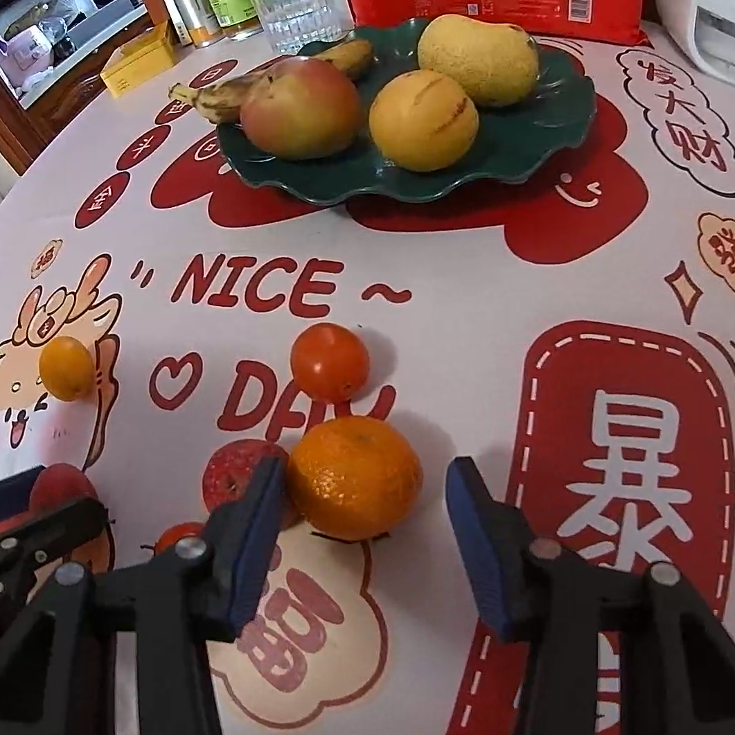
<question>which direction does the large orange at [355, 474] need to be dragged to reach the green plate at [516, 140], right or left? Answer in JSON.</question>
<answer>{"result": "right"}</answer>
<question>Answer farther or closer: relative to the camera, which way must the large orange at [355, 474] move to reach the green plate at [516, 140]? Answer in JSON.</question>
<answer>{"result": "farther"}</answer>
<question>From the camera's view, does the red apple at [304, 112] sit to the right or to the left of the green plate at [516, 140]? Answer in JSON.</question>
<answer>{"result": "left"}</answer>
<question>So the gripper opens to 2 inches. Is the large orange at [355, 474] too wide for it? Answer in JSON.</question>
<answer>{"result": false}</answer>
